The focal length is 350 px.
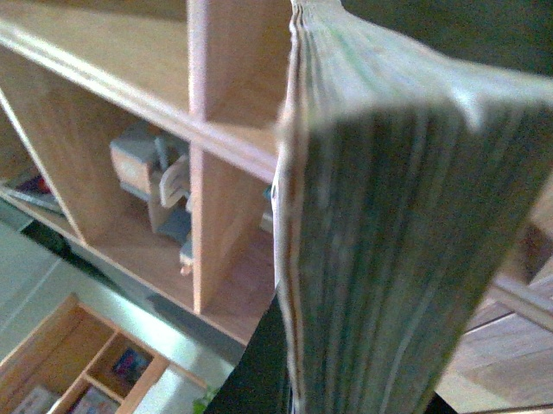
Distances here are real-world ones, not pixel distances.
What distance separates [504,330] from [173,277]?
2.263ft

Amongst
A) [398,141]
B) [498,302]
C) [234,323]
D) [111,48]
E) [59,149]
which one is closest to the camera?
[398,141]

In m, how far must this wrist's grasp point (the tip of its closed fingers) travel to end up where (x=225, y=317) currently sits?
0.750

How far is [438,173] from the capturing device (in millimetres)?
75

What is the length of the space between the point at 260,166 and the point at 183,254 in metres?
0.513

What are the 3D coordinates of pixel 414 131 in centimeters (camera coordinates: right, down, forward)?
(3.1, -1.8, 7.6)

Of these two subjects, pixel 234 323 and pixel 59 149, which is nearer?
pixel 59 149

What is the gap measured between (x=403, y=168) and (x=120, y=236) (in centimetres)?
90.3

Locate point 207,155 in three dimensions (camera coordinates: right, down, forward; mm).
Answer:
(-74, -60, 371)

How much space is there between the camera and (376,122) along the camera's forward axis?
0.250 ft

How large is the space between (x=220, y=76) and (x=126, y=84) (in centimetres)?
10.5

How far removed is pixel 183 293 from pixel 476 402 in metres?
0.608

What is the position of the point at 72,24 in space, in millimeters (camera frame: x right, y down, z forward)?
(-231, -211, 385)

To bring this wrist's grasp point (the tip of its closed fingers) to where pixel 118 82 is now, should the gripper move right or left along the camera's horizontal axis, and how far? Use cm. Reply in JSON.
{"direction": "left", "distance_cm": 16.7}

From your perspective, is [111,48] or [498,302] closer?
[498,302]

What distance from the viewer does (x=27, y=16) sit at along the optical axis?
1.265 feet

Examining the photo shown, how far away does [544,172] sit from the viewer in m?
0.095

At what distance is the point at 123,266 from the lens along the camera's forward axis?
0.833m

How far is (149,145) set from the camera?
0.567 meters

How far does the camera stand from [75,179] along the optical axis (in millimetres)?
690

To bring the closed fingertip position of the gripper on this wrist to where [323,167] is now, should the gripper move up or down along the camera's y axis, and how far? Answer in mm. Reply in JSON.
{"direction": "up", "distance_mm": 32}

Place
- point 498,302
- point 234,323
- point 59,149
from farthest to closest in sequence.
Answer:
point 234,323, point 59,149, point 498,302

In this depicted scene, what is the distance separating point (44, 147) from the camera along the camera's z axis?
1.924 ft

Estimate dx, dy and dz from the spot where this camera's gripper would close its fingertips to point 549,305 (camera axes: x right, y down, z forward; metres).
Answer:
(0.213, 0.055, 0.175)

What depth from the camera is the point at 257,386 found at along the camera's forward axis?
0.197ft

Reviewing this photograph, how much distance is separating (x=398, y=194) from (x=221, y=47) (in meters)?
0.262

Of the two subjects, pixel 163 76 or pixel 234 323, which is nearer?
pixel 163 76
